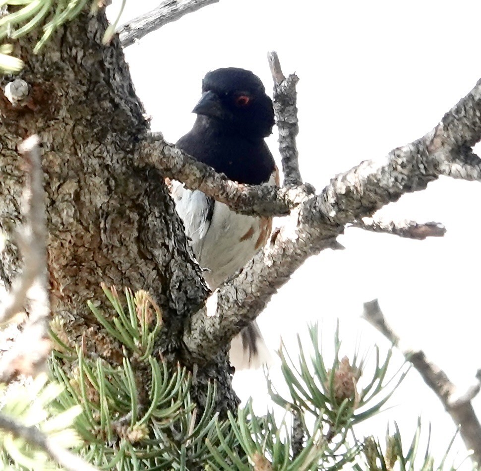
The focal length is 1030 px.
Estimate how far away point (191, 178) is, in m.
0.420
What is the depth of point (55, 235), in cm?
41.3
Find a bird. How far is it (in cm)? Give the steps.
Location: (240, 161)
Opposite edges: (227, 67), (237, 370)
Span in pixels = √((237 - 227)² + (370 - 67)²) = 303 px
True span ≈ 19.0 cm
Depth = focal length × true span / span in pixels = 1030 × 19.0 / 303 = 64.6 cm
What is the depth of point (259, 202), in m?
0.417
